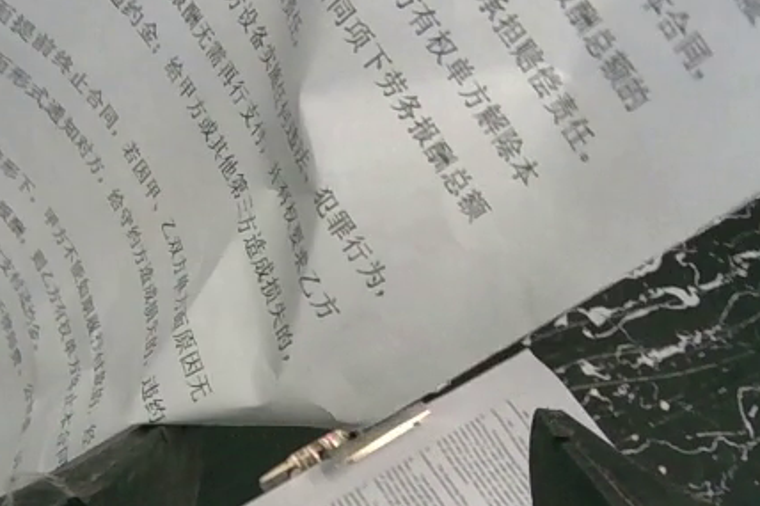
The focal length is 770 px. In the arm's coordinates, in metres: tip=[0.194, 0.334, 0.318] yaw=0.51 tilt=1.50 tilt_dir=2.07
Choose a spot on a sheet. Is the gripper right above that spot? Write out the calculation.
Sheet: pixel (114, 166)
Going straight down, the gripper lands at: (360, 425)
Offset right in the image: about -0.045 m
Offset up in the image: about 0.025 m
Image right, in the arm's axes = (cos(yaw), sin(yaw)) = (cos(0.51), sin(0.51)) = (0.873, 0.488)
Image up, in the arm's axes = (-sin(yaw), cos(yaw)) = (-0.488, 0.873)
Move = offset right * image right + offset up * image up = -0.045 * (0.873, 0.488) + 0.025 * (-0.488, 0.873) = (-0.051, 0.000) m
New position = tip + move = (0.194, 0.334) + (-0.051, 0.000) = (0.143, 0.334) m
Distance to move = sqrt((-0.051)^2 + 0.000^2) = 0.051 m
Lined up (within 0.02 m)? 0.051 >= 0.02, so no
